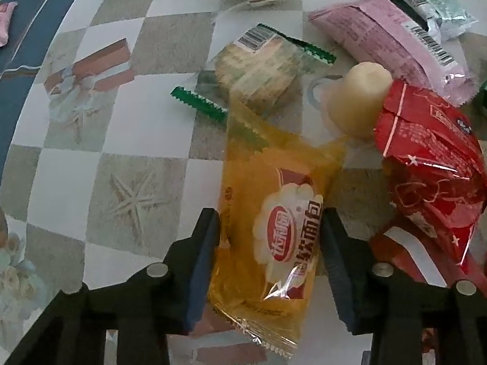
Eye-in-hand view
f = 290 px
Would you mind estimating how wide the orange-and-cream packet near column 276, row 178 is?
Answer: 1.5 in
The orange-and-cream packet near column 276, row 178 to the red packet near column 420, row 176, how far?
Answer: 2.2 in
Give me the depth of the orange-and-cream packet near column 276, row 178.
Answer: 4.4 in
